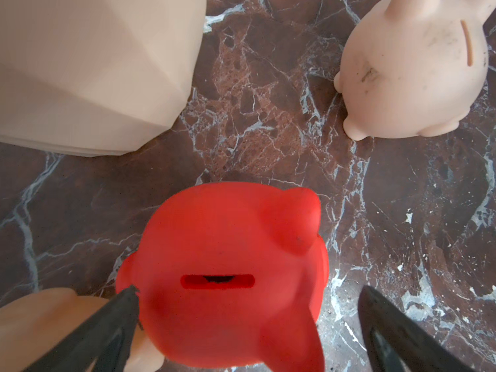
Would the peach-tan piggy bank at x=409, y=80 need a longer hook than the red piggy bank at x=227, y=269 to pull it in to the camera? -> yes
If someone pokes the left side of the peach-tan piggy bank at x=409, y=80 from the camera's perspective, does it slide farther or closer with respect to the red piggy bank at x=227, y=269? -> farther
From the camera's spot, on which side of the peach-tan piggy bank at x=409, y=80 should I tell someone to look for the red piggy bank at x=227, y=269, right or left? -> left
